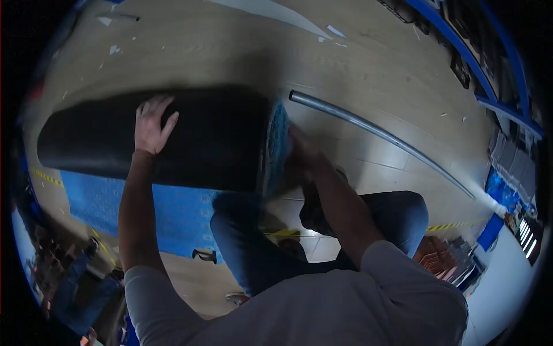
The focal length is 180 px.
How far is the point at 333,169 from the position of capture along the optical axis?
390 millimetres

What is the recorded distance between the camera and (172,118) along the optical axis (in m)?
0.307

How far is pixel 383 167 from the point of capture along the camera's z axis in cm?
65.5

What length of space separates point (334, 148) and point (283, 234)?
0.420 m

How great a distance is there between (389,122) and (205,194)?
29.19 inches

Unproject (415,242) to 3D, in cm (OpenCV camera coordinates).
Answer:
(28.1, 12.8, 27.0)

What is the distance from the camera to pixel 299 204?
68.6cm

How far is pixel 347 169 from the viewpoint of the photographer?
0.632m

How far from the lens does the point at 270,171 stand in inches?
14.68

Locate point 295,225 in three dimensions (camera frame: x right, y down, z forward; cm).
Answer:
(6.4, 18.9, 74.1)

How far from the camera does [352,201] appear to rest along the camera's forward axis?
14.00 inches

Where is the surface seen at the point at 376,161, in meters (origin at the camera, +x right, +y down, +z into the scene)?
(0.398, -0.083, 0.654)

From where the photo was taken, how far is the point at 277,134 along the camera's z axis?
350mm

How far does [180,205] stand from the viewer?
0.659m
